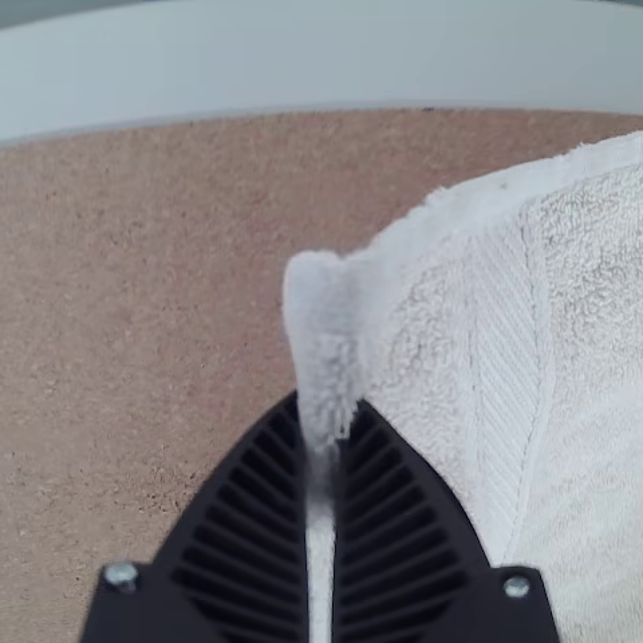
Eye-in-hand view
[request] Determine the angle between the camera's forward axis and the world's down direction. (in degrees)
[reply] approximately 9 deg
